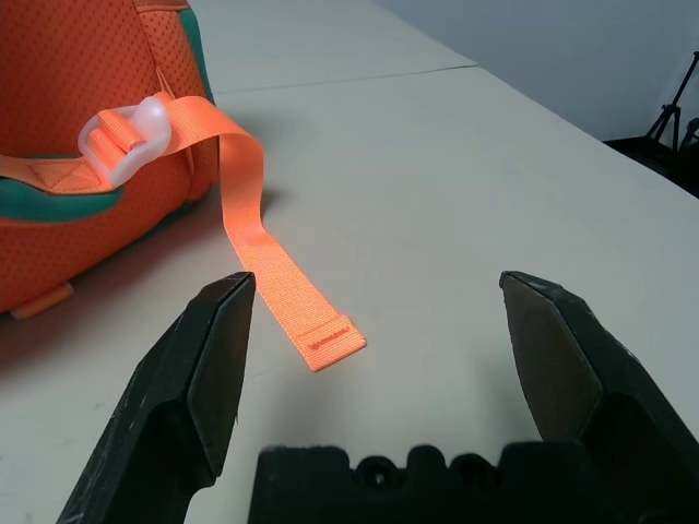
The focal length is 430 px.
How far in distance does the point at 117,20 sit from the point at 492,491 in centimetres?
23.2

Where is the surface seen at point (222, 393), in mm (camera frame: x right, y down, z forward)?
(-27, 29, 95)

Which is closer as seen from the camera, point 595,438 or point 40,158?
point 595,438

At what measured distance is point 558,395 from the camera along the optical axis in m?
0.09

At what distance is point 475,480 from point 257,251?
0.18 metres

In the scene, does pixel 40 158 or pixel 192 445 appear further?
pixel 40 158

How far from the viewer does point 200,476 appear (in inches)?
3.36

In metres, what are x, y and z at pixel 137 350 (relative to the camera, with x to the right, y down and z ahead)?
(-0.090, 0.039, 0.186)

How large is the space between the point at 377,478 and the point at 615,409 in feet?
0.15

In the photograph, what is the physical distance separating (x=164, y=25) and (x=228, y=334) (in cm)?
19.0

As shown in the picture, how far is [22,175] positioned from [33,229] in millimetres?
27

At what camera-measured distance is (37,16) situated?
0.17 meters

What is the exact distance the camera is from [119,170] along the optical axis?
184 millimetres

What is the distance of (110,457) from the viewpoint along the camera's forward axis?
65mm

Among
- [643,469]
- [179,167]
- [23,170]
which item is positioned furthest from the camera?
[179,167]

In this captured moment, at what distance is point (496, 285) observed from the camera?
8.48 inches

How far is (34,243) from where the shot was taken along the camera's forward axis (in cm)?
17.9

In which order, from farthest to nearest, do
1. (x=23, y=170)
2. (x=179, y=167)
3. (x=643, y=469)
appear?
(x=179, y=167) > (x=23, y=170) > (x=643, y=469)

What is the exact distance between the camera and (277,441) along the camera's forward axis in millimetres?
156

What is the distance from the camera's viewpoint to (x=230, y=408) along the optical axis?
100mm

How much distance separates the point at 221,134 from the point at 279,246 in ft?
0.21

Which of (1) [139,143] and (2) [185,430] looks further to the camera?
(1) [139,143]

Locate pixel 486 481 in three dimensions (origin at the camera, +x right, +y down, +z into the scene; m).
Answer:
(0.021, 0.032, 0.062)
